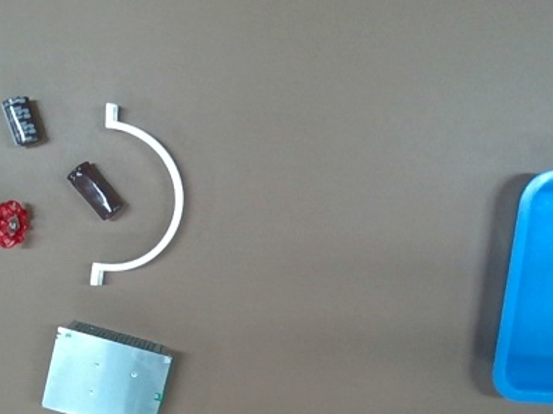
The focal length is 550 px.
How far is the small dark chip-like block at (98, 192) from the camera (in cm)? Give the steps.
Physical span ≈ 6.3 cm
Opposite edges: (76, 167), (115, 212)
Span in pixels = √((115 − 76)² + (212 − 167)²) = 60 px
Depth = focal length × physical span ÷ span in pixels = 550 × 6.3 ÷ 60 = 57.8 cm
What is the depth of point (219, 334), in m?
0.644
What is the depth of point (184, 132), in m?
0.603
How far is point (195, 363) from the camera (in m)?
0.651
